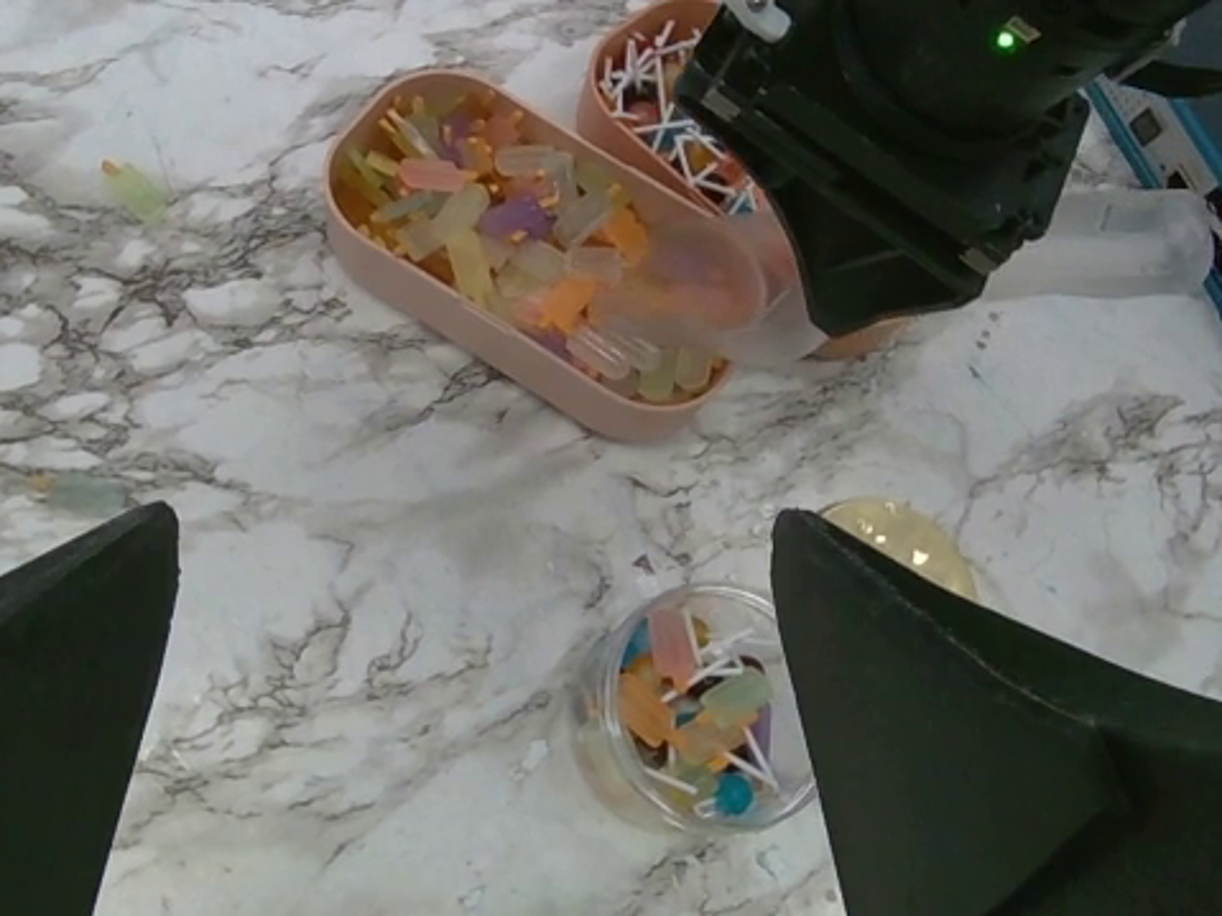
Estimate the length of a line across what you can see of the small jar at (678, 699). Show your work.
True size ≈ 8.5 cm
Edge pixels: (655, 598), (710, 832)
Size in pixels = √((710 - 655)² + (832 - 598)²) = 240 px
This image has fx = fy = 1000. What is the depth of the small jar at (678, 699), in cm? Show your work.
Depth = focal length · true size / size in pixels = 1000 · 8.5 / 240 = 35.4 cm
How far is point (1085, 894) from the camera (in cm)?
6.8
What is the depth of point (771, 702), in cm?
38.6
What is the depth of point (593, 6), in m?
0.53
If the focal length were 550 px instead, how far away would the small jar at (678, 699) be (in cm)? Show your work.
Depth = focal length · true size / size in pixels = 550 · 8.5 / 240 = 19.5 cm
